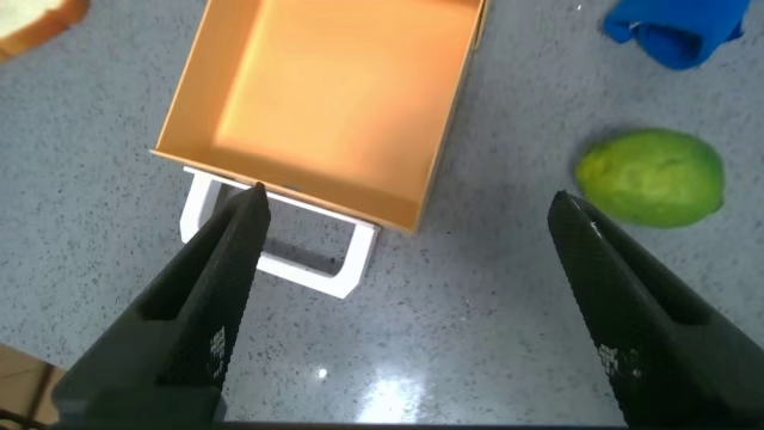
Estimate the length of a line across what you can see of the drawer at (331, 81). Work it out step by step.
True span ≈ 20.2 cm
Edge pixels: (196, 38), (448, 118)
Apparent span = √((448 - 196)² + (118 - 38)²) = 264 px
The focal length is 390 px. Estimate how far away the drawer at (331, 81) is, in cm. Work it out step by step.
Distance = focal length × true span / apparent span = 390 × 20.2 / 264 = 29.8 cm
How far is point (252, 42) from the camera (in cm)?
34.1
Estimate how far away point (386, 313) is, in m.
0.298
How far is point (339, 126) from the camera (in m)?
0.323
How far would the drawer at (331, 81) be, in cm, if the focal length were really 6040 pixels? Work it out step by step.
Distance = focal length × true span / apparent span = 6040 × 20.2 / 264 = 462.2 cm
